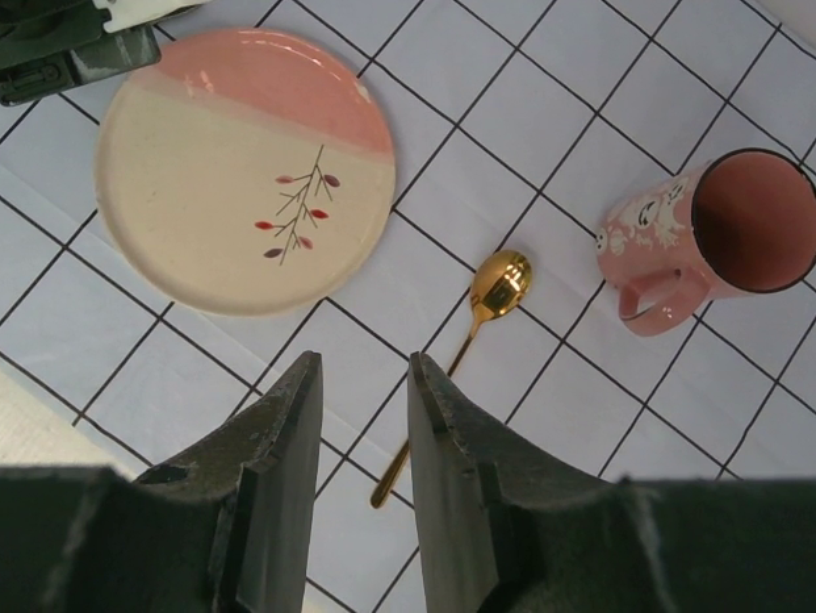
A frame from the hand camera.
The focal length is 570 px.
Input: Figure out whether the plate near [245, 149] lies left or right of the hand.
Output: left
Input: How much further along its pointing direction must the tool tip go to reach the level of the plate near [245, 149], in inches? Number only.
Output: 10.2
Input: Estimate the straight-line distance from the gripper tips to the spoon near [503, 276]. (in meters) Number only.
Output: 0.275
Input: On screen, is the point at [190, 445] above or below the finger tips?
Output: below
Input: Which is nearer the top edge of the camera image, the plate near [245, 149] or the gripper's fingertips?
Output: the plate near [245, 149]
